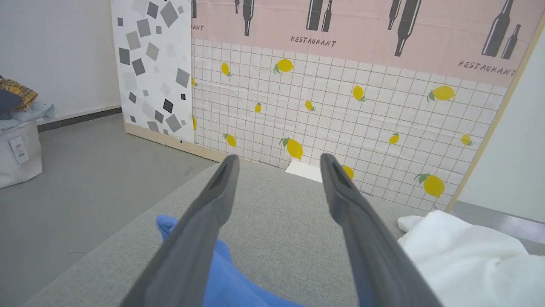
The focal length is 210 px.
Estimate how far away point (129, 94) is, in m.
1.27
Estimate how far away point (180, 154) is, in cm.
126.6
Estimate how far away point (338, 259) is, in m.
0.27
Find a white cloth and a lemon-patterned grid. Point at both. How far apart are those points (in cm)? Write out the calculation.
White cloth: at (481, 272), depth ≈ 22.9 cm
Lemon-patterned grid: at (345, 126), depth ≈ 89.0 cm
Difference in the image plane ≈ 24.1 cm
Depth difference = 89.0 - 22.9 = 66.1 cm
Straight-line distance = √(difference in the image plane² + depth difference²) = √(24.1² + 66.1²) = 70.4 cm
